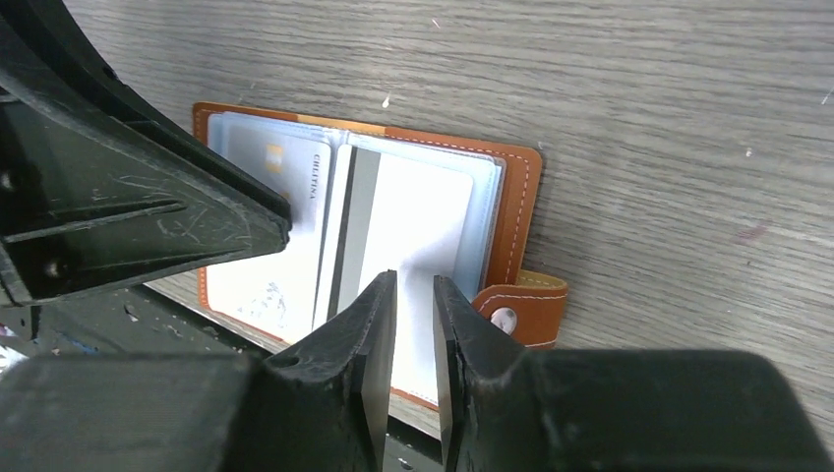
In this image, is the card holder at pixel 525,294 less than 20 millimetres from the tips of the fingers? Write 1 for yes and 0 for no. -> 0
